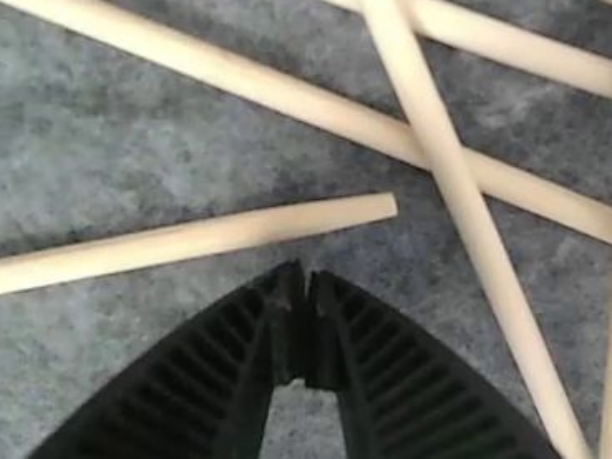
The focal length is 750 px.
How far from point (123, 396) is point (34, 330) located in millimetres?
41

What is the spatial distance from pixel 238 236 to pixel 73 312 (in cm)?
3.0

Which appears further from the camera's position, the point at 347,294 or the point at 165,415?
the point at 347,294

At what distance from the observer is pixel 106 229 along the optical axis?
4.70 inches

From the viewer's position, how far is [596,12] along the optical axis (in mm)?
112

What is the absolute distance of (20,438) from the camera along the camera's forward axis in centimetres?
13.2

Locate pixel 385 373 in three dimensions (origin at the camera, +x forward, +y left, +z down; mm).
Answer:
(98, -10, 18)

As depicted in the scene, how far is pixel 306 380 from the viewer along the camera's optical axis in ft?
0.381

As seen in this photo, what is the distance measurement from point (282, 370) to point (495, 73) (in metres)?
0.055

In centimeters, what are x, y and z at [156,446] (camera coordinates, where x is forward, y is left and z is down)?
(8.7, 1.6, 2.4)

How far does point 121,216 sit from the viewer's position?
11.9 cm

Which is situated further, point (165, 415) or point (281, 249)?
point (281, 249)

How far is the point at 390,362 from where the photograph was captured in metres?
0.101

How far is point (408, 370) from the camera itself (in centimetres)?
9.9

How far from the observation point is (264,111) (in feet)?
0.374

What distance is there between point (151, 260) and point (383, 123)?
1.63 inches

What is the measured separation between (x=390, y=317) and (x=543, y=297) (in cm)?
3.5

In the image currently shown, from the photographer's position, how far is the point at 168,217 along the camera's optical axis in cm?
11.9

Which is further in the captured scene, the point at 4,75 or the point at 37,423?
the point at 37,423

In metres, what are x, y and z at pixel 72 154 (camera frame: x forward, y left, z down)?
(0.115, 0.035, -0.011)

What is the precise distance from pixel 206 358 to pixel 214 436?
0.014 metres
